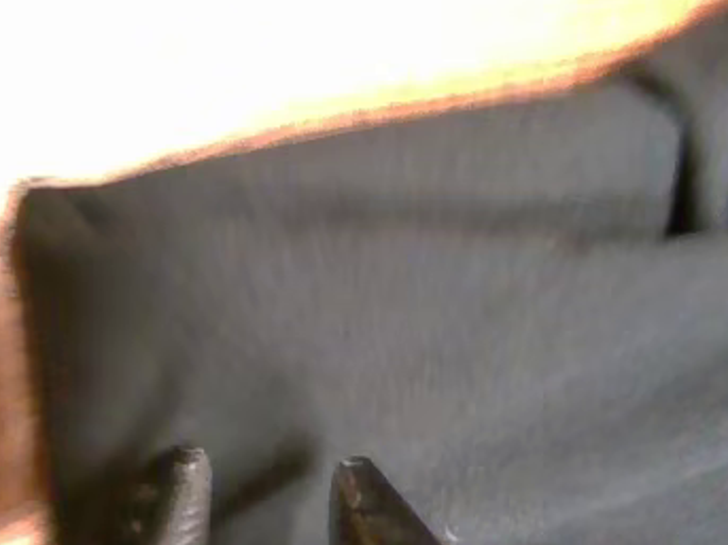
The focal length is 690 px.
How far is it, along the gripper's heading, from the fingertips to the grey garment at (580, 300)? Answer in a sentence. Measured along the approach axis, the fingertips are short of the grey garment at (580, 300) by 5.3 centimeters.
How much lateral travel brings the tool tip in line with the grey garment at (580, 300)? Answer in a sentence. Compared with the fingertips, the grey garment at (580, 300) sits off to the side by 6.5 centimeters right.
